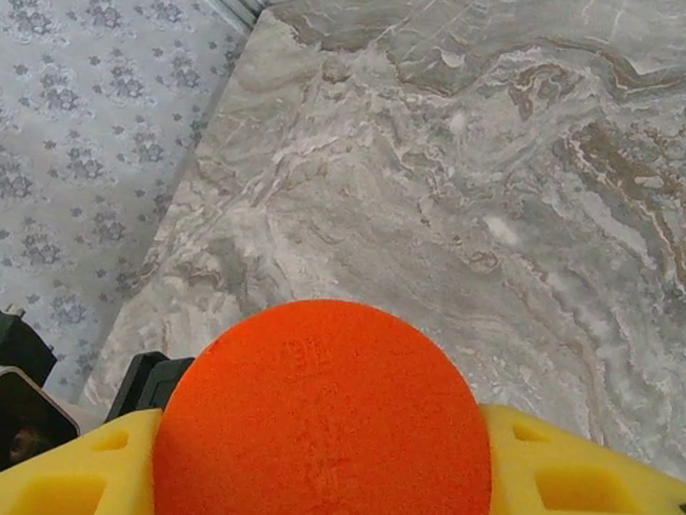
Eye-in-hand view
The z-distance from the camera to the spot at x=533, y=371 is 35.9 centimeters.
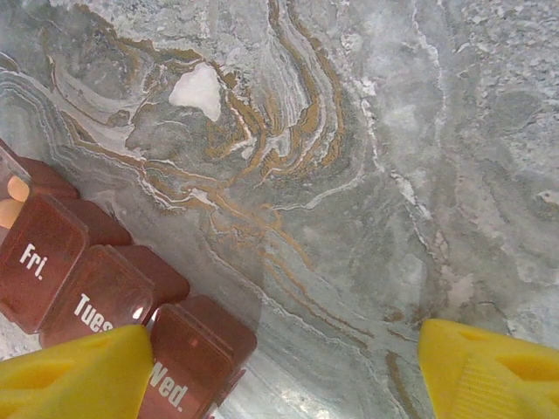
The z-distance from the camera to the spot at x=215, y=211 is 11.6 centimeters.
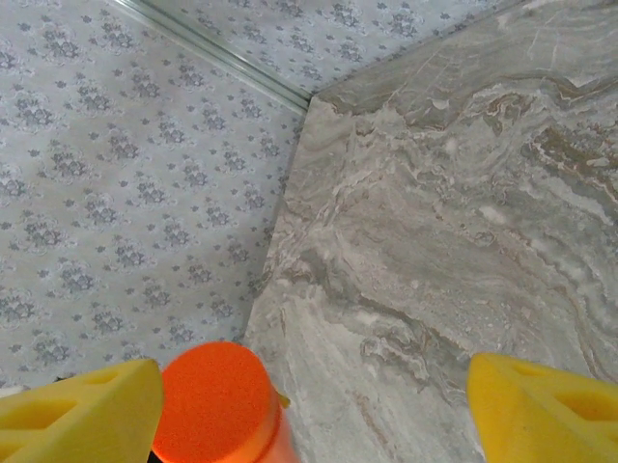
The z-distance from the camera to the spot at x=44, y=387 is 7.5 centimeters.
